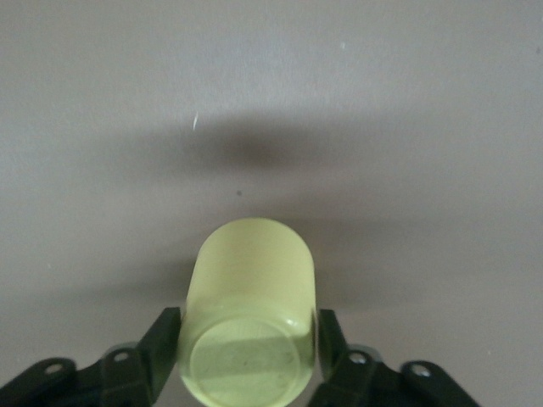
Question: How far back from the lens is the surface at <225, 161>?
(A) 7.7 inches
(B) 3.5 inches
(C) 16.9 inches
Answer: A

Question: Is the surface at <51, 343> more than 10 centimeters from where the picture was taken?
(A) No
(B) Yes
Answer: B

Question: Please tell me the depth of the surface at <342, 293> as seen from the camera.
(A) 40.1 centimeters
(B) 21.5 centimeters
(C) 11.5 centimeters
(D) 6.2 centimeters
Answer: B

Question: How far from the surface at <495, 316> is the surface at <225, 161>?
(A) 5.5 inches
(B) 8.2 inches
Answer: B

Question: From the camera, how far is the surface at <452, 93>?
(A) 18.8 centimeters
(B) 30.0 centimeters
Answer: A

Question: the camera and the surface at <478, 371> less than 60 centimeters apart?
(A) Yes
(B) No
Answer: A

